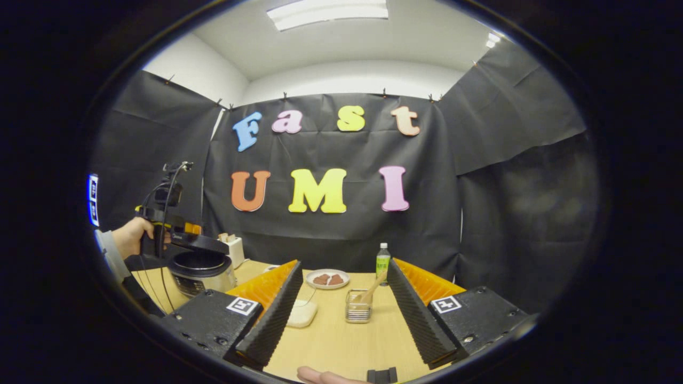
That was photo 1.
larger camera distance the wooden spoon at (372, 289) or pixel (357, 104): Pixel (357, 104)
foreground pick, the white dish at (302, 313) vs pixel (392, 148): The white dish at (302, 313)
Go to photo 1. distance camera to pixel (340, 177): 106.8 centimetres
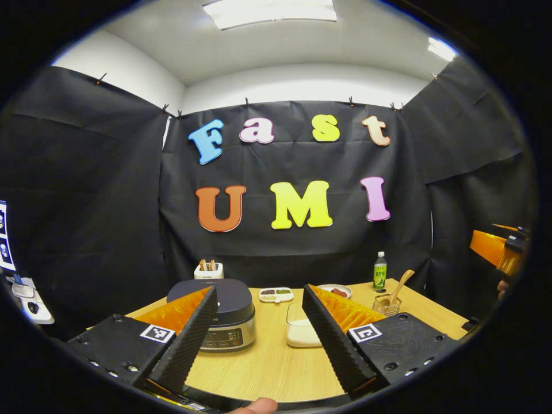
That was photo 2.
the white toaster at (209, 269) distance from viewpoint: 73.8 centimetres
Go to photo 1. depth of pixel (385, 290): 61.1 centimetres
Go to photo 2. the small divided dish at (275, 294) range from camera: 72.0 centimetres
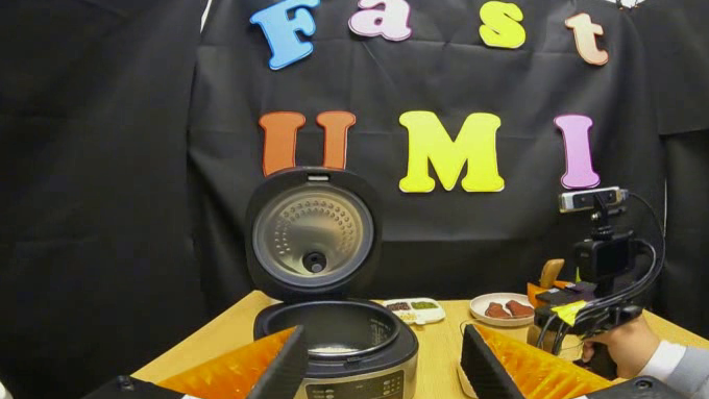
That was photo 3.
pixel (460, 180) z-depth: 98.5 centimetres
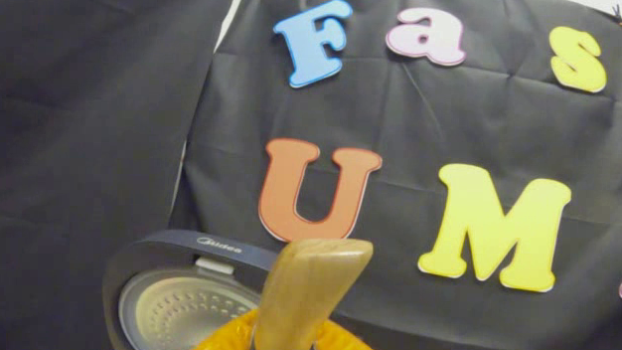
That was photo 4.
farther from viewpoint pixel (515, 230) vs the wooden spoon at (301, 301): Pixel (515, 230)
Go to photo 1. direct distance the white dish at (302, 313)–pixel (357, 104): 143.8 centimetres
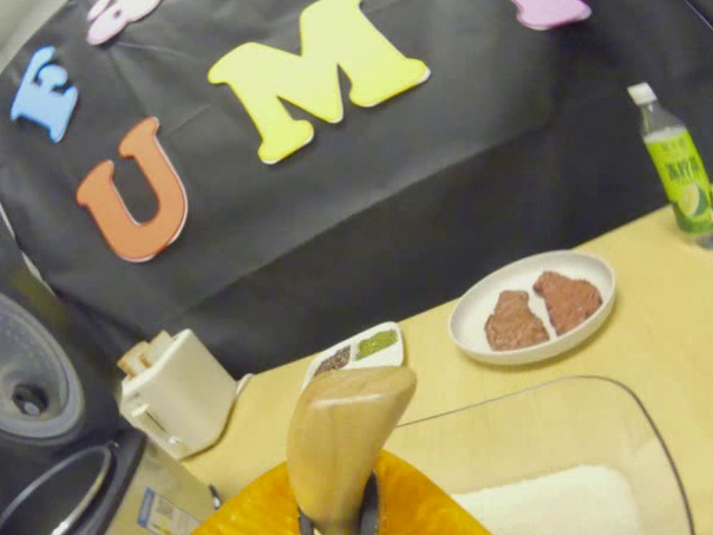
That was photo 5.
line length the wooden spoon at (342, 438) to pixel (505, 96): 65.6 centimetres
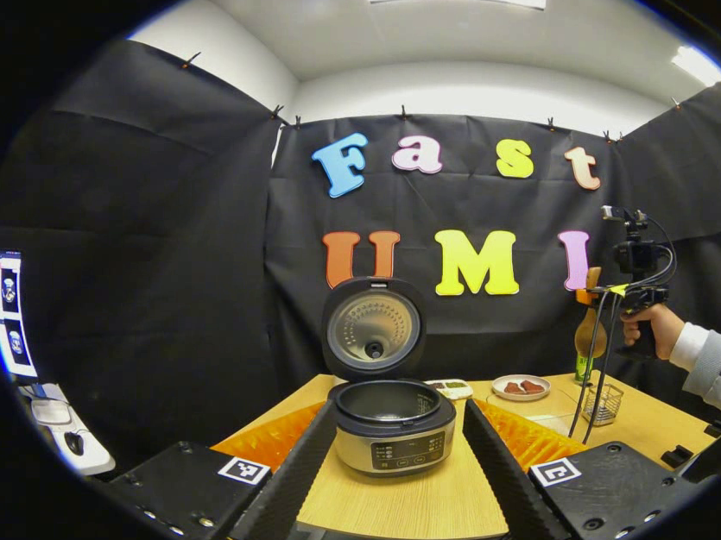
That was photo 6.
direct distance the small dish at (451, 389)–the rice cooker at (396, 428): 49.3 centimetres
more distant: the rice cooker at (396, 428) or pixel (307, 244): Pixel (307, 244)
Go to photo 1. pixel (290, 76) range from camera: 163.4 centimetres
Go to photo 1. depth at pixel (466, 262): 78.5 centimetres
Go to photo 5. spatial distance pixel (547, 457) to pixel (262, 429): 38.9 centimetres
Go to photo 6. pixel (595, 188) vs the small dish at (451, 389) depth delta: 11.5 centimetres
